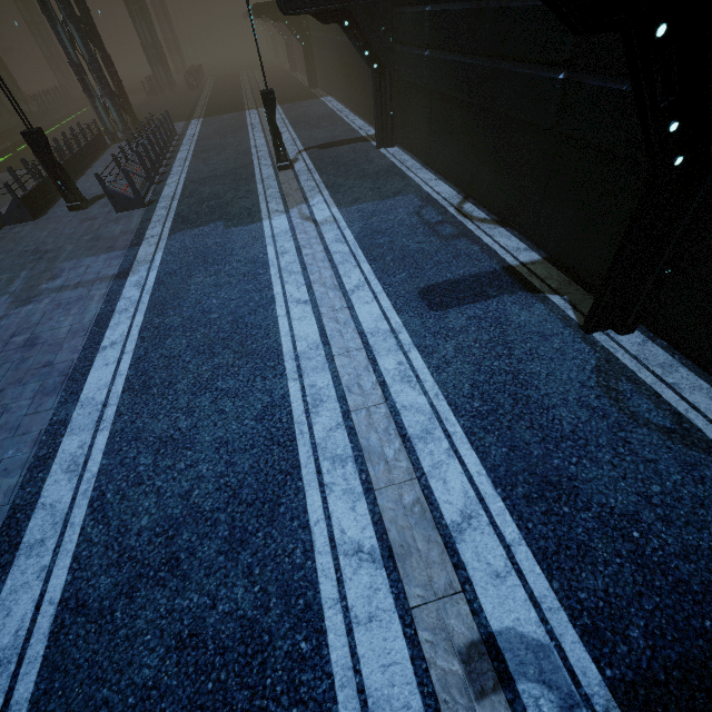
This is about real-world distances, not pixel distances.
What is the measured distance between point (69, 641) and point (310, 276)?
673cm

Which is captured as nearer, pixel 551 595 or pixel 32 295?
pixel 551 595

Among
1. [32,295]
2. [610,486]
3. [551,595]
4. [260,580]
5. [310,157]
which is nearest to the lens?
[551,595]

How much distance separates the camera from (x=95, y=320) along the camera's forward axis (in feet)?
25.3

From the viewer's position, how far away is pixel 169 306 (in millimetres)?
7812

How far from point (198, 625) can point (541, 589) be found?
3.45 metres

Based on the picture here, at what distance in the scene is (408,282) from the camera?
753 cm

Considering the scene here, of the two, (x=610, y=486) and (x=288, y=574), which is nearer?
(x=288, y=574)

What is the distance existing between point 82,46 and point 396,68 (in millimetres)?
16552

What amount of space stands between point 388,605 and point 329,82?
29234 millimetres

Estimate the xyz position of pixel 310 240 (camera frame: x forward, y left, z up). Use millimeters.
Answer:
(9289, 1176, 3004)

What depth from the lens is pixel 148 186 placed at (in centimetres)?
1360

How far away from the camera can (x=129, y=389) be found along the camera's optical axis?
6.10m

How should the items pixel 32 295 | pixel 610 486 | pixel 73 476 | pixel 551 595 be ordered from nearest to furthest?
pixel 551 595 < pixel 610 486 < pixel 73 476 < pixel 32 295

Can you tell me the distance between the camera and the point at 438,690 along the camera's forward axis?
3.07 meters

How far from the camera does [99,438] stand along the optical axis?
542cm

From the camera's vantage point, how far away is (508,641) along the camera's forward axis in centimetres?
329

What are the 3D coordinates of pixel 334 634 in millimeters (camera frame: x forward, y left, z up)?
(3438, 209, -2691)

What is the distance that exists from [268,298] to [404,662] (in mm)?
6381

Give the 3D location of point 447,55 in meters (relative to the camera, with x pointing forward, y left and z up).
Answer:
(9.23, -2.38, 7.81)

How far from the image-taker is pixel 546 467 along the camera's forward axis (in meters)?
4.39

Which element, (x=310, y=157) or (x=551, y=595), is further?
(x=310, y=157)

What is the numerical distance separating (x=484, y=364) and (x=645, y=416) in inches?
84.5
